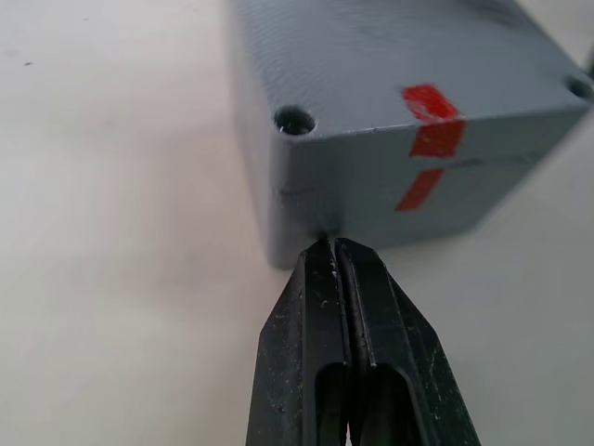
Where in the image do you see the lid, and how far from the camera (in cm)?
(390,57), 8.3 cm

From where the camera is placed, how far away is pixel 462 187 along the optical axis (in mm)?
96

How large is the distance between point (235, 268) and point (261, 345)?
0.054 meters

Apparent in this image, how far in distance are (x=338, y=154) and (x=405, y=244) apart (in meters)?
0.059

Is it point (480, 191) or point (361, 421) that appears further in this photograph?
point (480, 191)

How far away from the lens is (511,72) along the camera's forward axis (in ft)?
0.270

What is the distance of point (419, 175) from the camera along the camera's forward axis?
0.086 metres

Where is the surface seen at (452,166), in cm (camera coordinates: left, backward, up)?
(-3.7, -8.6, 1.3)

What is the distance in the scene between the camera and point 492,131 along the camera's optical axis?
0.078 metres

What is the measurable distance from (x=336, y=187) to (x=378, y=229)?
0.027 m

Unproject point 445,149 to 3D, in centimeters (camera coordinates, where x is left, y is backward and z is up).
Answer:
(-3.2, -7.9, 1.6)

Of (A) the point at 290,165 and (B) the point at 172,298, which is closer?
(A) the point at 290,165

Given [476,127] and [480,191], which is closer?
[476,127]

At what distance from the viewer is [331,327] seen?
0.063 meters

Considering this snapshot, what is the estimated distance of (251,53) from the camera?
0.081m

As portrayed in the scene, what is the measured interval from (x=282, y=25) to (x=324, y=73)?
0.067 feet

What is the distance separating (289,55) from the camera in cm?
8.1

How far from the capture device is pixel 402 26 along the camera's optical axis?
0.091 m
